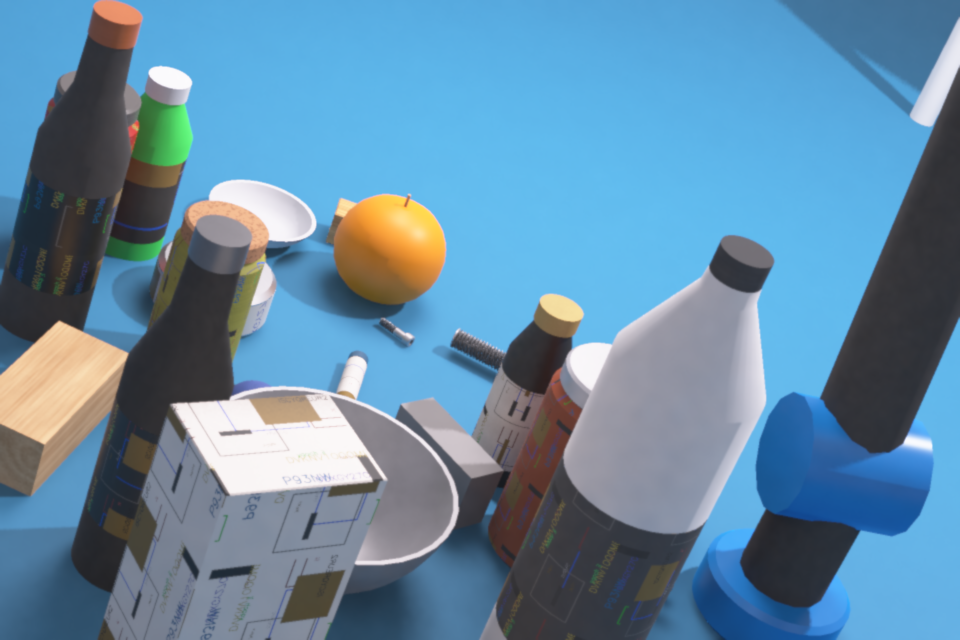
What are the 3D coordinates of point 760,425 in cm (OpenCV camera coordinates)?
(21.7, 8.2, 146.1)

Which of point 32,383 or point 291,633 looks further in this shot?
point 32,383

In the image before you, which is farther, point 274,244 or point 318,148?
point 318,148

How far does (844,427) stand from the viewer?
1.156 m

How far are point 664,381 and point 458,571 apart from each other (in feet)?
0.878

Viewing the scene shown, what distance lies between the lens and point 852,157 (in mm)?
1975

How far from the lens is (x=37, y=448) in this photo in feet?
3.597

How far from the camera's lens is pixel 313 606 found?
0.974 meters

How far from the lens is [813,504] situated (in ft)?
3.801

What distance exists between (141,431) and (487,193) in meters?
0.668

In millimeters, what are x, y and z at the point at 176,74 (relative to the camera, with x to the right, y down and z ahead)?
(-211, -171, 1316)

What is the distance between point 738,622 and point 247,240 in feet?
1.427

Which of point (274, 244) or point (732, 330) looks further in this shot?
point (274, 244)

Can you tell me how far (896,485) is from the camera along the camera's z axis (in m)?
1.160

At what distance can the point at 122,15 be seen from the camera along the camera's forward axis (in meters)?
1.147

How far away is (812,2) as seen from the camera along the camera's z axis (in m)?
2.353

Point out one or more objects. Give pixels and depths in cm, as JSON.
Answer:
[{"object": "bottle", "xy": [644, 462], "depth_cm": 99.7}, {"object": "block", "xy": [53, 403], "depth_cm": 112.7}]

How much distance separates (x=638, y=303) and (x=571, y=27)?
547mm
